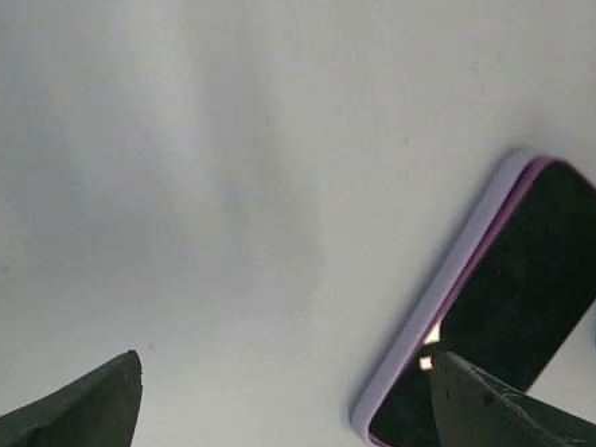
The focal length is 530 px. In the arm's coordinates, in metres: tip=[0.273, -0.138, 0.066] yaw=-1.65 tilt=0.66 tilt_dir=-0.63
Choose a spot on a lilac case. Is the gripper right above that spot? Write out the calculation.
Lilac case: pixel (517, 174)
Where the gripper would land: (225, 301)
Error right in the image ≈ 0.128 m
Error up in the image ≈ 0.043 m
Image right, in the arm's axes = (cos(yaw), sin(yaw)) = (cos(-1.65), sin(-1.65)) = (-0.079, -0.997)
Image up, in the arm's axes = (-sin(yaw), cos(yaw)) = (0.997, -0.079)
Move = error right × image right + error up × image up = 0.128 × (-0.079, -0.997) + 0.043 × (0.997, -0.079) = (0.033, -0.131) m
Goal = tip + move = (0.273, -0.138) + (0.033, -0.131) = (0.306, -0.269) m
Length of the move = √(0.033² + (-0.131)²) = 0.135 m
Lined up (within 0.02 m)? 0.135 ≥ 0.02, so no
